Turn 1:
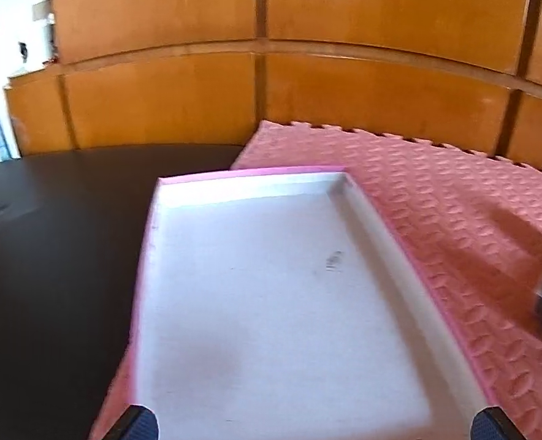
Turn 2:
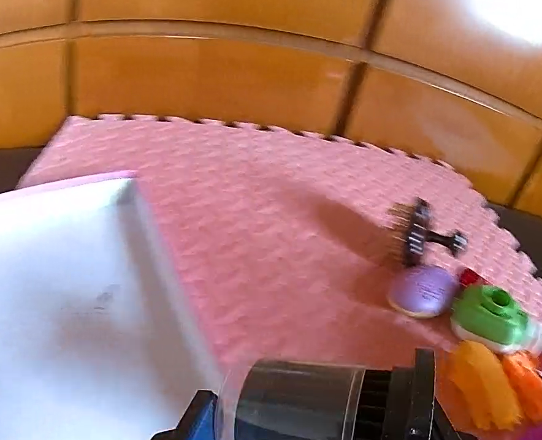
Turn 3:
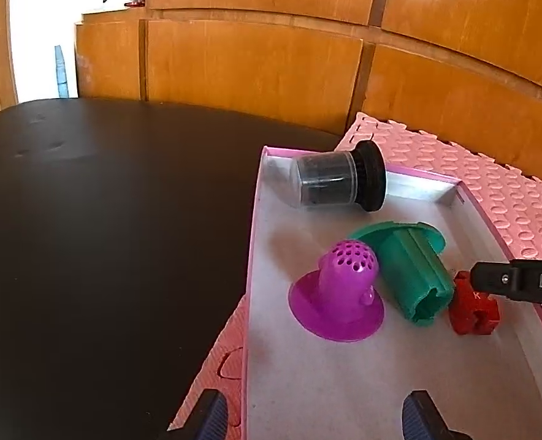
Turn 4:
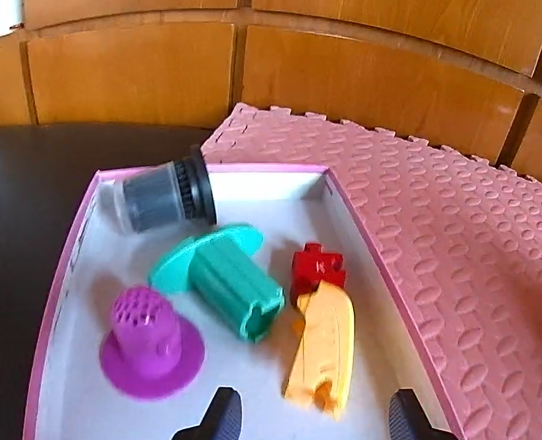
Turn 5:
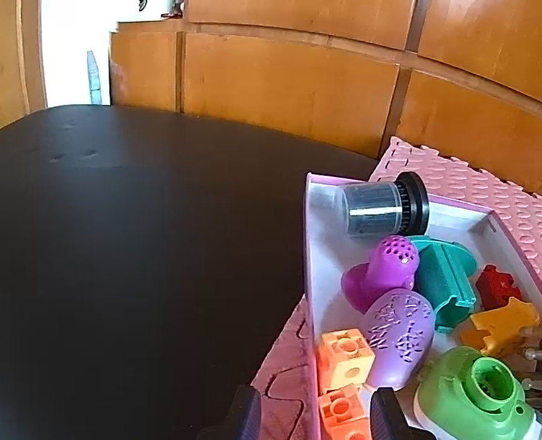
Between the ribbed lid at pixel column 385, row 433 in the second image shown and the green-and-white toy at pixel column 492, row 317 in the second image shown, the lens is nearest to the ribbed lid.
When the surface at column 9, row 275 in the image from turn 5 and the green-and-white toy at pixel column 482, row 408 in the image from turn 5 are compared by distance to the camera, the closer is the green-and-white toy at pixel column 482, row 408 in the image from turn 5.
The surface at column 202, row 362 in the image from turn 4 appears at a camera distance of 181 millimetres.
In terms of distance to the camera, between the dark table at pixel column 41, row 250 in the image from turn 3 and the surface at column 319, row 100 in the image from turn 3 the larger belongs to the surface at column 319, row 100 in the image from turn 3.
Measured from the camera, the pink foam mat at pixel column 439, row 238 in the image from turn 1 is 332 millimetres away.
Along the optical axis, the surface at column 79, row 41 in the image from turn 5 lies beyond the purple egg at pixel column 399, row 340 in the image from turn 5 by 1177 millimetres.
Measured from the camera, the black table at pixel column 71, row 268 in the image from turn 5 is 297 millimetres away.
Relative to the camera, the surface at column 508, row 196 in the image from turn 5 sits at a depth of 428 millimetres.
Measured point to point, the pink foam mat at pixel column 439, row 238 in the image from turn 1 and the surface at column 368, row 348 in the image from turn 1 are 160 millimetres apart.
